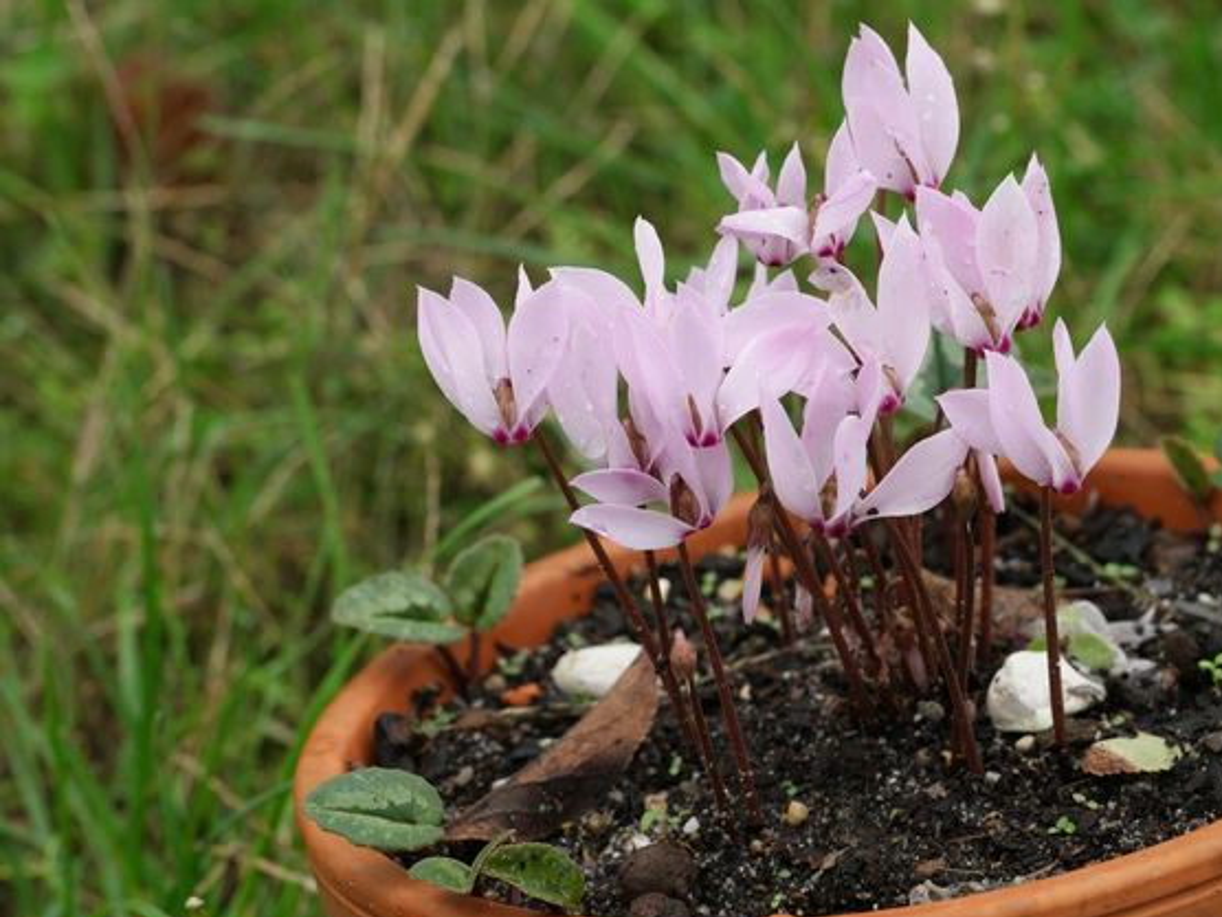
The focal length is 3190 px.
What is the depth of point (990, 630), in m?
0.607
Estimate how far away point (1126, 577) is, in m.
0.654
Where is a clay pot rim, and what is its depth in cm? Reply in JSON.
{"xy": [954, 915], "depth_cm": 50.5}
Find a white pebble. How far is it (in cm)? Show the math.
Location: (1036, 693)
Opposite edges: (990, 698), (1104, 687)
Size in the image = sqrt((1104 - 990)^2 + (698 - 687)^2) = 115 px
True size: about 2.1 cm
Depth = focal length * true size / size in the image = 3190 * 2.1 / 115 = 58.3 cm
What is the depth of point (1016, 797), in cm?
56.7
